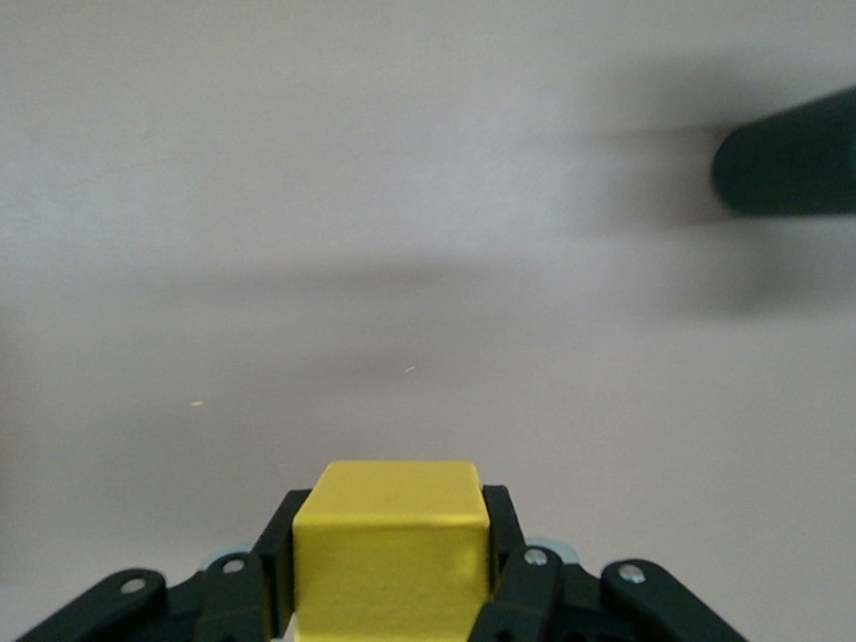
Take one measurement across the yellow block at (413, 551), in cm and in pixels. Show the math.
Physical size ~ 4.9 cm
Edge pixels: (293, 551), (488, 551)
Apparent size = 488 - 293 = 195 px
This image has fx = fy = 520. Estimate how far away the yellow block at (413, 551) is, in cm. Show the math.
Distance = focal length * physical size / apparent size = 520 * 4.9 / 195 = 13.1 cm
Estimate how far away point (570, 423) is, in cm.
57.9
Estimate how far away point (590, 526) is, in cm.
60.2
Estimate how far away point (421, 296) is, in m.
0.56
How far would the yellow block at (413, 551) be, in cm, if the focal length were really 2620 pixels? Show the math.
Distance = focal length * physical size / apparent size = 2620 * 4.9 / 195 = 65.8 cm
